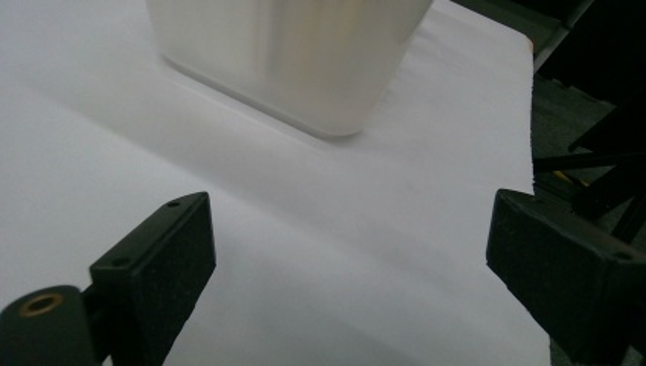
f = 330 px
**Question:** How far off is the container at (290, 54) from whoever took this picture in inches?
**Answer:** ~5.8in

**Question:** How far off is the surface at (538, 151) from whoever took this picture in inches?
**Answer:** ~58.3in

**Question:** How far off is the surface at (471, 66) from whoever took this picture in inches?
**Answer:** ~11.7in

**Question:** How far off is the surface at (262, 241) from whoever took this picture in inches?
**Answer:** ~5.5in

**Question:** How far off is the surface at (96, 299) from whoever took this picture in inches?
**Answer:** ~2.3in

**Question:** How far off is the surface at (445, 246) from whoever took this picture in inches?
**Answer:** ~6.4in

**Question:** Distance of the surface at (305, 86) from the lens in inches?
**Answer:** ~6.2in

**Question:** please estimate depth for the surface at (425, 165)
Report lengths in inches.
**Answer:** ~7.7in

